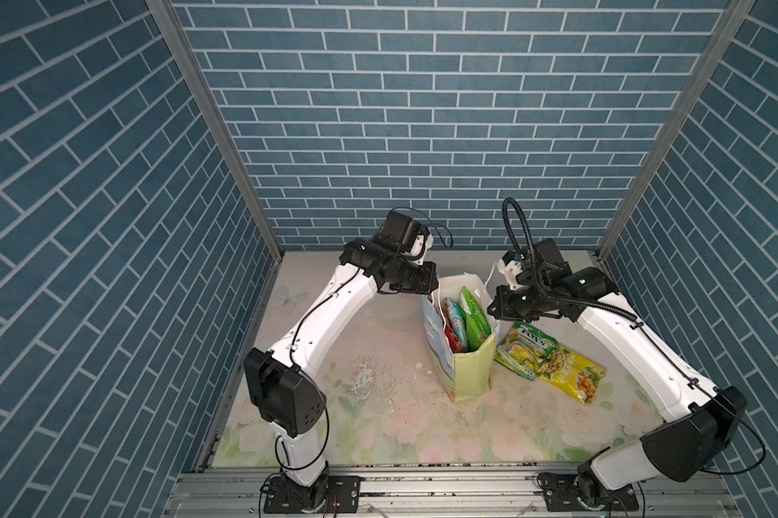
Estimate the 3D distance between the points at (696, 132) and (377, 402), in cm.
105.3
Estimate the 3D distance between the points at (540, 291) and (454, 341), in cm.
28.3
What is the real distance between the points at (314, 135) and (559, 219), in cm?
82.0
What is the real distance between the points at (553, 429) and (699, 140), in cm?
79.9
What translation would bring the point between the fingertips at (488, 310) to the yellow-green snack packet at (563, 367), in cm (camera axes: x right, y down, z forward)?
22.5, 16.4, 13.7
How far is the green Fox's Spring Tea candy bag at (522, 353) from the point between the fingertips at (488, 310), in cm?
24.3
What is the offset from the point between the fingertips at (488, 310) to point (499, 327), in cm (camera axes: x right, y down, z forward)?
1.6, 3.2, -4.8
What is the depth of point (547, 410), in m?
0.883
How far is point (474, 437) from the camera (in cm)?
83.7
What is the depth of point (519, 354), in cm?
93.9
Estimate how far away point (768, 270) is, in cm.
65.7
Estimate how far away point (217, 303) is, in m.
0.921
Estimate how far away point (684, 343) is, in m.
0.878
